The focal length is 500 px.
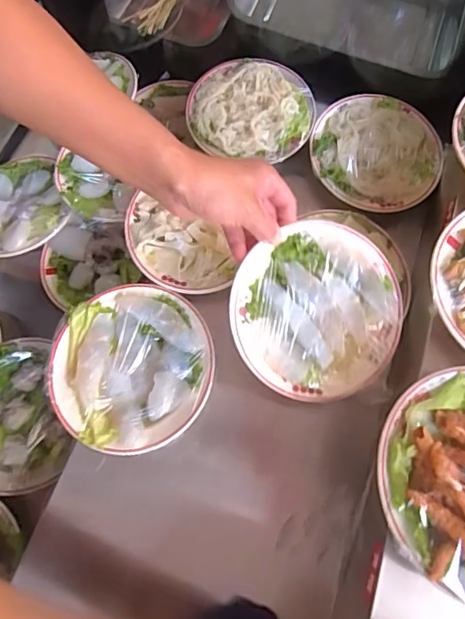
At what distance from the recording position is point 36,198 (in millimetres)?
642

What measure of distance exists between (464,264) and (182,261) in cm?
27.2

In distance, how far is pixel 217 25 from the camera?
0.690 metres

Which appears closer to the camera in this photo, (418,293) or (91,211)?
(418,293)

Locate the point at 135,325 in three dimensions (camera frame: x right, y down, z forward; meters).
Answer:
(-0.095, 0.009, 0.515)

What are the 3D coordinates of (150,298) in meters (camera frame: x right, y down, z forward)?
(-0.081, -0.017, 0.516)

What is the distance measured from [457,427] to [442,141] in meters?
0.331

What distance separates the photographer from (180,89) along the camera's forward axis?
0.681 metres

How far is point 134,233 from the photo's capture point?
0.536m

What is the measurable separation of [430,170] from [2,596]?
1.731 feet

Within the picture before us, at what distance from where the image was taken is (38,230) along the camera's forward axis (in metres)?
0.620

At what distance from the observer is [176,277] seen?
52.7cm

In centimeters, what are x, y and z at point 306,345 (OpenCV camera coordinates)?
(6.5, 2.5, 45.2)

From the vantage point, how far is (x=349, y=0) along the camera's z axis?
1.971 feet

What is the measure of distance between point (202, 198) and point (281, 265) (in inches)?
4.12

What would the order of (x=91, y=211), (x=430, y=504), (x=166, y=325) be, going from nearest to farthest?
(x=430, y=504)
(x=166, y=325)
(x=91, y=211)

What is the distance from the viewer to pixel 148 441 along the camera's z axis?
492 mm

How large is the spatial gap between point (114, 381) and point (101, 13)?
53.8cm

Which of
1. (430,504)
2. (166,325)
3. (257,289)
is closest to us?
(430,504)

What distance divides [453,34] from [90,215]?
1.737 ft

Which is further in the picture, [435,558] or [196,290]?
[196,290]

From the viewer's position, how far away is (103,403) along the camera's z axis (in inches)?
19.73

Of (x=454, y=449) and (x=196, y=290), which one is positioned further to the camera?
(x=196, y=290)
